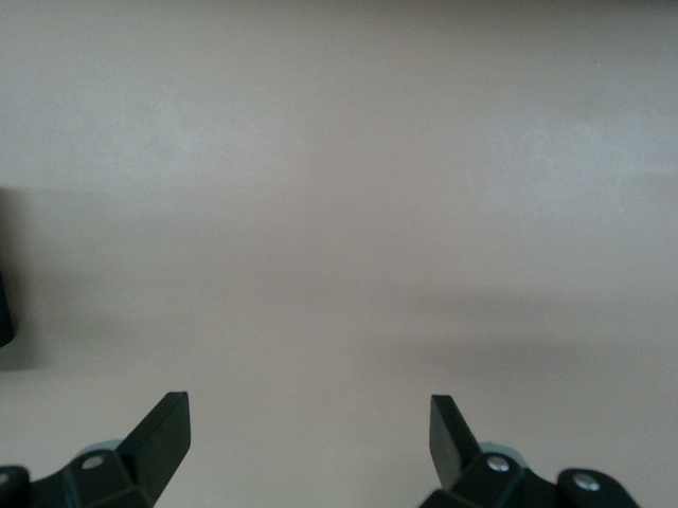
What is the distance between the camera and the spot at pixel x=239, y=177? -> The depth is 54.0 cm.
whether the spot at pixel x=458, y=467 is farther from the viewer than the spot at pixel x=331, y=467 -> no
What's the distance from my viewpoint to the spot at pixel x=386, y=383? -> 58.0 cm or so.
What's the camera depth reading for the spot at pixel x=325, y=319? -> Around 56.6 cm.
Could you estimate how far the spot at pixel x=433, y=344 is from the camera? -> I'd estimate 57.3 cm.
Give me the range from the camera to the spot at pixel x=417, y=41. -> About 52.0 cm.
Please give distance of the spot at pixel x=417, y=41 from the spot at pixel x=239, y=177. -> Best guess: 28.8 cm.
